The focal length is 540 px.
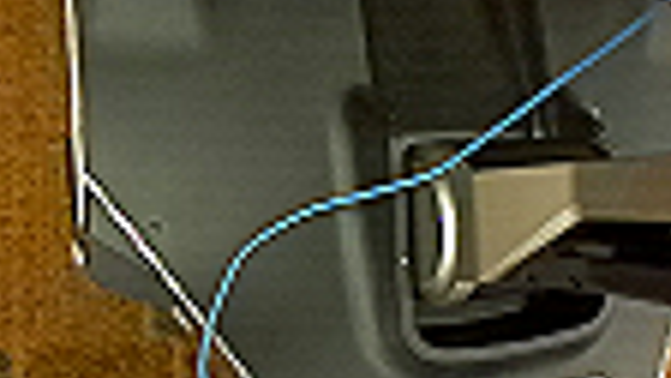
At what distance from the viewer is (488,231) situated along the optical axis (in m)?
0.368

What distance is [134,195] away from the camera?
0.406 metres

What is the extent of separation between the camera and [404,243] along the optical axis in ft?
1.353

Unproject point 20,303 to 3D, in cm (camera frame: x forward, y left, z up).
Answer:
(64.0, 36.0, -13.1)

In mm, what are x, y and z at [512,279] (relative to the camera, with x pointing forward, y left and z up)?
(379, -126, -64)

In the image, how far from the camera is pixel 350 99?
45.2 cm

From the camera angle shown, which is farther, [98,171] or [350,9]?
[350,9]

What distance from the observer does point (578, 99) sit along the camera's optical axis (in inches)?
20.77

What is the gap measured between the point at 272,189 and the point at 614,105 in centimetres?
36.1

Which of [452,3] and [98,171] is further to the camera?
[452,3]

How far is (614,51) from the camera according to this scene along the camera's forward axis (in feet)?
1.807

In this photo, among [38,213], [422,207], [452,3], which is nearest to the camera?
[422,207]

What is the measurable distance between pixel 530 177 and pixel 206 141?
9.46 inches

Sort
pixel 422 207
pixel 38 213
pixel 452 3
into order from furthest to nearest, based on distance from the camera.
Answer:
pixel 38 213 > pixel 452 3 > pixel 422 207

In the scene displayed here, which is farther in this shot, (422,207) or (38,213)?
(38,213)

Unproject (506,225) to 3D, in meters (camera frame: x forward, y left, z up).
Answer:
(0.361, -0.116, -0.024)

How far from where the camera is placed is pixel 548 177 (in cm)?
34.6

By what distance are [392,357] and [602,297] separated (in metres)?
0.216

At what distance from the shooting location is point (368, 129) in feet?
1.455

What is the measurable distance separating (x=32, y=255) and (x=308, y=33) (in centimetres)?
43.0

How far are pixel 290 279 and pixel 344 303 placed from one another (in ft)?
0.149

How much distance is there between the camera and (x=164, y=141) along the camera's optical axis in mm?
418

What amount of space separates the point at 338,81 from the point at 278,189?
10.4 cm
